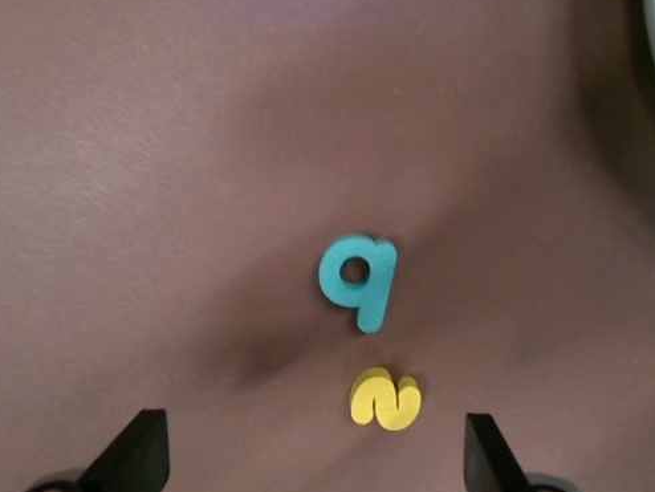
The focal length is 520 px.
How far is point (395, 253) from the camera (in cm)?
17.0
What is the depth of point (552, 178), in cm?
17.4
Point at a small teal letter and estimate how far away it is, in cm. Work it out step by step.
Position in the image: (367, 296)
Edges: (319, 274), (390, 289)
Size in pixels = √((390 - 319)² + (289 - 274)²) = 73 px
Actual size ≈ 2.4 cm
Distance from the camera = focal length × actual size / size in pixels = 520 × 2.4 / 73 = 17.1 cm
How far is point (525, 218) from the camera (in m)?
0.177
